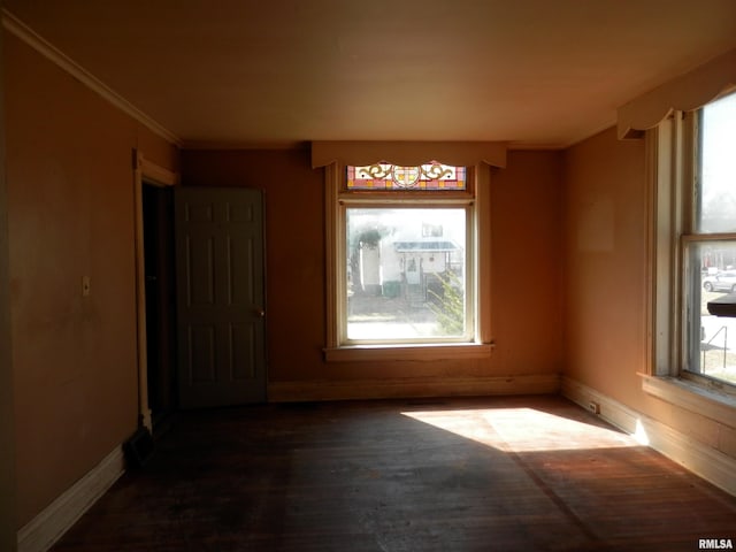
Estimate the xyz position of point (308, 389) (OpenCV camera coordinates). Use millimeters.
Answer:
(-566, 1082, 4348)

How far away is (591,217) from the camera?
3961 mm

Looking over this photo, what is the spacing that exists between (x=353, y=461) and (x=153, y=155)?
9.11ft

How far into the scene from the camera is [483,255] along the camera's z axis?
4.41 m

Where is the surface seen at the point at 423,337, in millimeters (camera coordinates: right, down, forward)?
(556, 614, 4543)

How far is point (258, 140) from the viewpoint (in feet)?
13.5

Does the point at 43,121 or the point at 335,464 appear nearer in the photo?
the point at 43,121

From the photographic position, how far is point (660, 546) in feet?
7.02

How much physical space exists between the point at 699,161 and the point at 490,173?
1775mm

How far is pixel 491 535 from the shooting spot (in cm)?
225

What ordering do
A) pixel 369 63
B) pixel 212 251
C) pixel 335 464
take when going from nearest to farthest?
pixel 369 63 < pixel 335 464 < pixel 212 251

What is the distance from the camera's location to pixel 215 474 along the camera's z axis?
290 cm

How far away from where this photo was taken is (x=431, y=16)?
2.03 meters

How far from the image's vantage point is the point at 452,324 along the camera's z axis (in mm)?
4574

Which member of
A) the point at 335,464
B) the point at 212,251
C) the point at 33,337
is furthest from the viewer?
the point at 212,251

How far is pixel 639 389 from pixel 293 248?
3.08 metres

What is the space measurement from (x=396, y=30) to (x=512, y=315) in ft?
10.1

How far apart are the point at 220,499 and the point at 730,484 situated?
2908 millimetres

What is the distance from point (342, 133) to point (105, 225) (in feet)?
6.64

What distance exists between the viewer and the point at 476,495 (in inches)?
103

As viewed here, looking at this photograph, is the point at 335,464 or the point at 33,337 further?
the point at 335,464

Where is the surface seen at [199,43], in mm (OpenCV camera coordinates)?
(-832, -1150, 2248)

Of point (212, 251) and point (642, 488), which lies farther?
point (212, 251)
